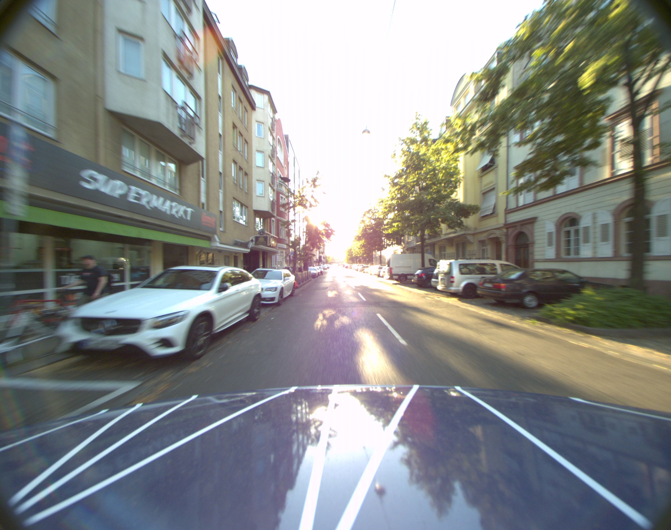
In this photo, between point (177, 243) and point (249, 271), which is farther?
point (249, 271)

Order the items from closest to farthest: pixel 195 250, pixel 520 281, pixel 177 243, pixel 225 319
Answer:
pixel 225 319 < pixel 520 281 < pixel 177 243 < pixel 195 250

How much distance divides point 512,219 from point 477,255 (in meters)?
4.73

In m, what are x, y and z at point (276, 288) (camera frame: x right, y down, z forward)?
(-2.42, 0.84, 9.49)

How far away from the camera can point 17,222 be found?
4.75m

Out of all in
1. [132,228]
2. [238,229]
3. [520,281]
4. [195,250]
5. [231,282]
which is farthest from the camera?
[238,229]

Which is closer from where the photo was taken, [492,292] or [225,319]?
[225,319]

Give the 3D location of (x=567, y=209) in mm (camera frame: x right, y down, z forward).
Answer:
(12200, -3078, 12486)

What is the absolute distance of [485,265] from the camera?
431 inches

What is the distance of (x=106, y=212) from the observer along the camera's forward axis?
6435 mm

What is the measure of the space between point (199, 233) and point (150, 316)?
8.23 meters

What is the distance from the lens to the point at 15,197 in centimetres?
467

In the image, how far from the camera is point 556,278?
832cm

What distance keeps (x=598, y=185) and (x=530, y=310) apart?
802cm

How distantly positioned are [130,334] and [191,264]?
10154 millimetres

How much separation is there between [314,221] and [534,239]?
1978cm

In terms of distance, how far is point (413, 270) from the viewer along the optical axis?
21.3 m

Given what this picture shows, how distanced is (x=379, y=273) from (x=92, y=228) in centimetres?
2942

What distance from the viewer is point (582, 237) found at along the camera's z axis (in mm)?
11639

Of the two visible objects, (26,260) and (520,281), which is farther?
(26,260)

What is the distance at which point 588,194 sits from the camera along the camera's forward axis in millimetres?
11415

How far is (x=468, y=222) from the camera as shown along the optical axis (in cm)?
2074

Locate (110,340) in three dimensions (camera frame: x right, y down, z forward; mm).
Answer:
(-3141, 1005, 3270)
